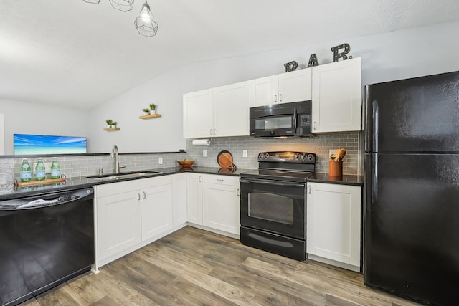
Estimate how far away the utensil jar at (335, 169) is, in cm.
224.4
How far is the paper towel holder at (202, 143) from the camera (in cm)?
330.7
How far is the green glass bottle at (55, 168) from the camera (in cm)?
196.2
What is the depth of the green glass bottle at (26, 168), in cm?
177.1
